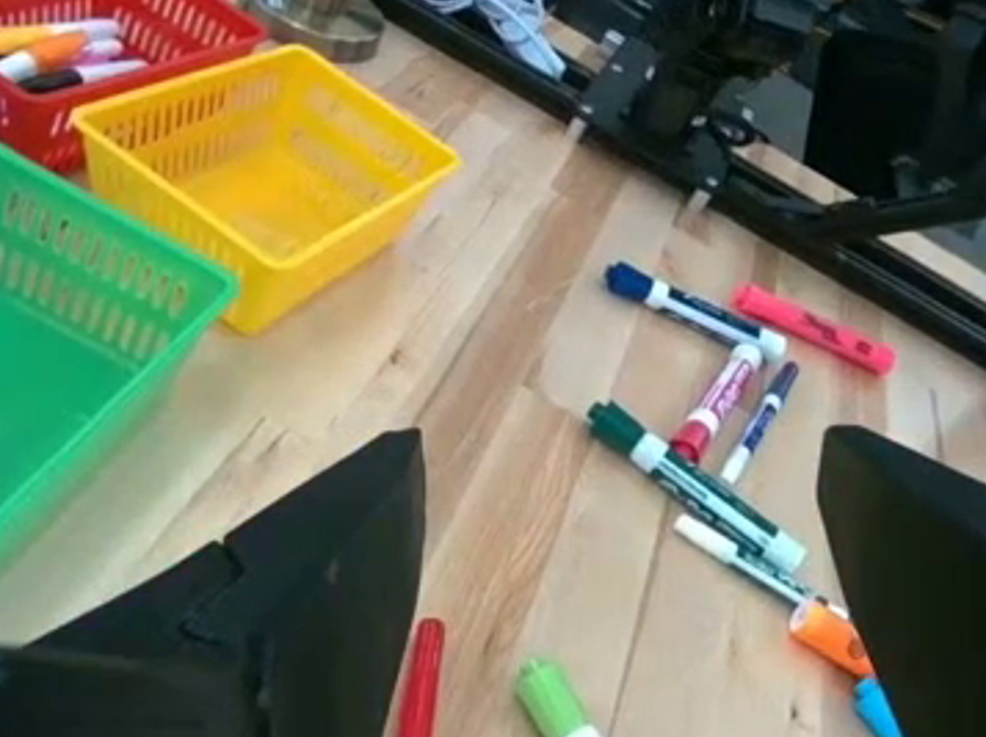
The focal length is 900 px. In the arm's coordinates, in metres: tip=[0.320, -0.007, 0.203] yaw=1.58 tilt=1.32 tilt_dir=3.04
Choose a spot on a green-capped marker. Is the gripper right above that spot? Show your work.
Green-capped marker: pixel (553, 708)
Spot straight below the gripper: below the image
Error right in the image: about 0.074 m
Error up in the image: about 0.093 m
Image right, in the arm's axes = (cos(yaw), sin(yaw)) = (cos(1.58), sin(1.58)) = (-0.009, 1.000)
Image up, in the arm's axes = (-sin(yaw), cos(yaw)) = (-1.000, -0.009)
Move = error right * image right + error up * image up = 0.074 * (-0.009, 1.000) + 0.093 * (-1.000, -0.009) = (-0.094, 0.073) m
Goal = tip + move = (0.320, -0.007) + (-0.094, 0.073) = (0.226, 0.066) m
Length of the move = sqrt((-0.094)^2 + 0.073^2) = 0.119 m
Lined up (within 0.02 m)? 0.119 >= 0.02, so no
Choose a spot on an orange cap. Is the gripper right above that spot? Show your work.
Orange cap: pixel (824, 627)
Spot straight below the gripper: below the image
Error right in the image: about 0.206 m
Error up in the image: about 0.164 m
Image right, in the arm's axes = (cos(yaw), sin(yaw)) = (cos(1.58), sin(1.58)) = (-0.009, 1.000)
Image up, in the arm's axes = (-sin(yaw), cos(yaw)) = (-1.000, -0.009)
Move = error right * image right + error up * image up = 0.206 * (-0.009, 1.000) + 0.164 * (-1.000, -0.009) = (-0.166, 0.205) m
Goal = tip + move = (0.320, -0.007) + (-0.166, 0.205) = (0.154, 0.198) m
Length of the move = sqrt((-0.166)^2 + 0.205^2) = 0.264 m
Lined up (within 0.02 m)? 0.264 >= 0.02, so no
